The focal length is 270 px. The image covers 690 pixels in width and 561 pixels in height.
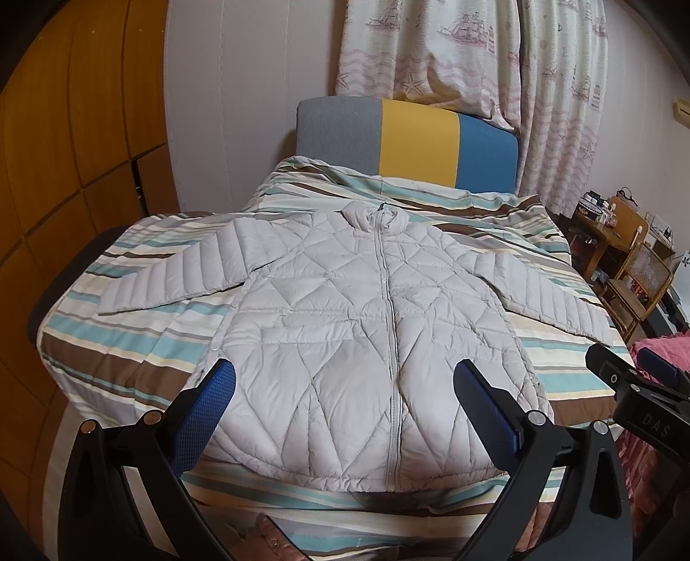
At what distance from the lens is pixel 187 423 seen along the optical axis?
6.7 centimetres

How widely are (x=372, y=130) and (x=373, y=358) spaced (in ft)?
3.43

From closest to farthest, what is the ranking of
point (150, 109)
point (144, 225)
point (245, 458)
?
point (245, 458), point (144, 225), point (150, 109)

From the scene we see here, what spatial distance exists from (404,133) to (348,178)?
34.0cm

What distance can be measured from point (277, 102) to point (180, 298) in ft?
4.16

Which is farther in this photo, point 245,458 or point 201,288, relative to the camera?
point 201,288

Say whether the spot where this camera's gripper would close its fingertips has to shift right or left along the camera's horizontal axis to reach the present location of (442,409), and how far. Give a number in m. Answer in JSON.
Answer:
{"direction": "right", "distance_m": 0.115}

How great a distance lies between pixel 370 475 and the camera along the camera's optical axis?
0.783 feet

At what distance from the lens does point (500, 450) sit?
0.06 metres

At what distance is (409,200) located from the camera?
1.07 metres

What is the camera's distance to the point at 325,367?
0.33 m

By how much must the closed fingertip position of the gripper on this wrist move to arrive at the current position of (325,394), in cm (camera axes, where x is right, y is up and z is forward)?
(-2.3, -9.0, 16.7)

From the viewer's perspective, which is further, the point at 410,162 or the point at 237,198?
the point at 237,198

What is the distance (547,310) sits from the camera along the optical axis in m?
0.47

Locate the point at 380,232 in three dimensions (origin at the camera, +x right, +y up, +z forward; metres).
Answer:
(0.079, 0.129, 0.600)

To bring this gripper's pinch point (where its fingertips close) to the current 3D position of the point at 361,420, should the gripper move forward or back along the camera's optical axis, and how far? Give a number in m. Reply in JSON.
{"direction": "forward", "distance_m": 0.148}

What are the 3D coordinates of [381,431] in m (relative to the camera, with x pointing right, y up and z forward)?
(0.040, -0.161, 0.270)

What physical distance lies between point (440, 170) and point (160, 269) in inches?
45.82

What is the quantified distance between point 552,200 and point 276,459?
184.9 centimetres

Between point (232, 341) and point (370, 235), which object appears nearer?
point (232, 341)

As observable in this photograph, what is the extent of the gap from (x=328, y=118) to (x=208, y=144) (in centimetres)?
84.0

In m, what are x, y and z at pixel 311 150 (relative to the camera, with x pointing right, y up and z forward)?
(-0.152, 0.615, 1.067)

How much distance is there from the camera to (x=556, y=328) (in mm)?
453

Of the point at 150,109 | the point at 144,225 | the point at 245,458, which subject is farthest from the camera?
the point at 150,109

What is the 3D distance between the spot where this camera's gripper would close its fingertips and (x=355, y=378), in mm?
201

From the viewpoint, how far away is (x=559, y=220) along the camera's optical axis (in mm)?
1417

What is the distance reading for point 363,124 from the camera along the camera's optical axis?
39.91 inches
